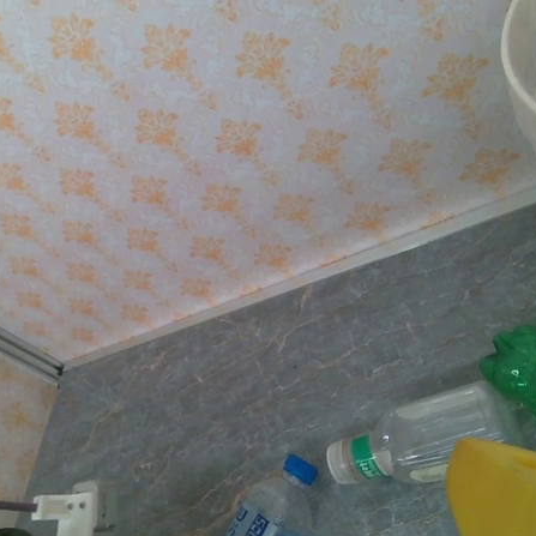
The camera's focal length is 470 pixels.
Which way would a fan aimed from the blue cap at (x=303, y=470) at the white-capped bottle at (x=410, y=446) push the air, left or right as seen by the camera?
Right.
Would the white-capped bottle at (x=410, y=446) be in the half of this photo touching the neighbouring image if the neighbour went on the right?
Yes.
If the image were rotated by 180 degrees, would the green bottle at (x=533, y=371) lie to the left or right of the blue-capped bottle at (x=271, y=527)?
Left.
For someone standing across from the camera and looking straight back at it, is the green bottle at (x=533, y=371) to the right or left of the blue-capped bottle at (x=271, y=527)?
Left.
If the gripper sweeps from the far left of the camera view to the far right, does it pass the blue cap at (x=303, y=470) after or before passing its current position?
After.
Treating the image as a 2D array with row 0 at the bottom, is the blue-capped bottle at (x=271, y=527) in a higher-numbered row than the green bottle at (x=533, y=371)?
No.
